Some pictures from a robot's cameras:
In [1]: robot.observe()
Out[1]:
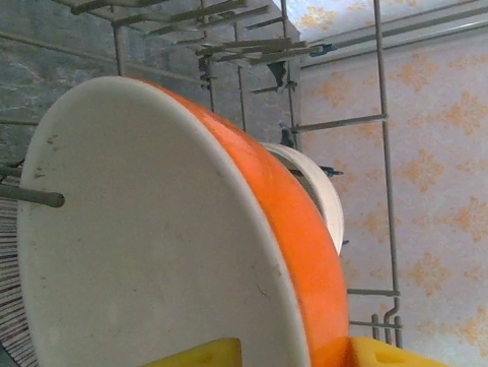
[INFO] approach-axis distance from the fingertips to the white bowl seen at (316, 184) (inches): 6.5
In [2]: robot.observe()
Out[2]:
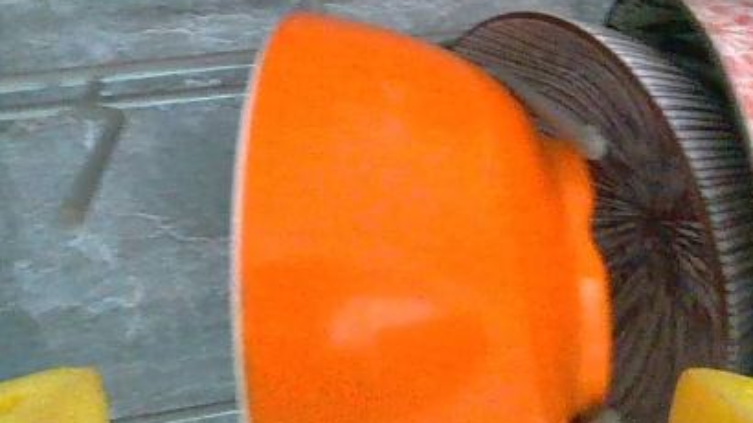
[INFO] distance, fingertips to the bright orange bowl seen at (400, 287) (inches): 0.7
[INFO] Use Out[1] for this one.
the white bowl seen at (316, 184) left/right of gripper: right
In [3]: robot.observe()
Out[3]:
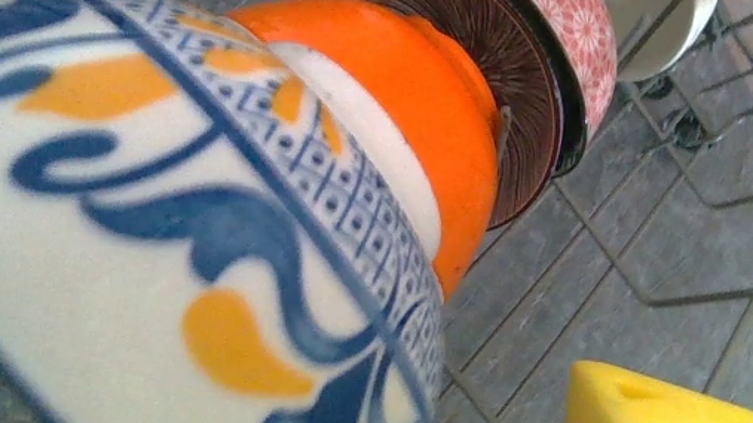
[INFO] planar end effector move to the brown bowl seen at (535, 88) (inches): 1.2 to the right, 0.5 up
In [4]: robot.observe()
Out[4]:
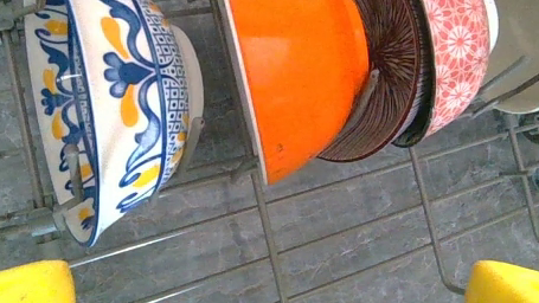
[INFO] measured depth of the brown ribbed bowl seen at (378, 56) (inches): 8.2
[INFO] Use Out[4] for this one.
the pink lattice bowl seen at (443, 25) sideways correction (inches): 2.8 to the right
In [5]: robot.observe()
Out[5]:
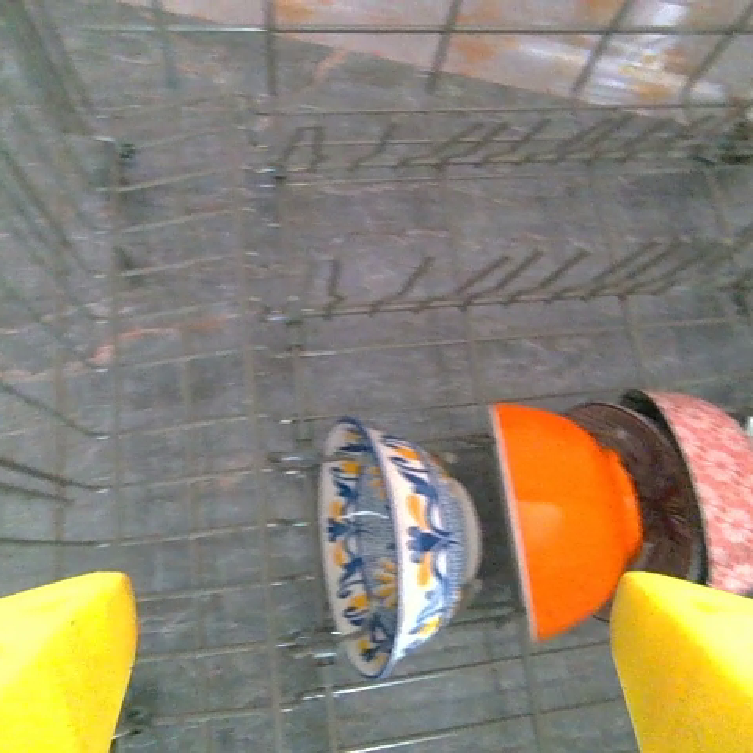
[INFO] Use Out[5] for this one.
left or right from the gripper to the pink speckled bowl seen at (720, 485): right
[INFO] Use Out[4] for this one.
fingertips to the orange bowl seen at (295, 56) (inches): 3.9
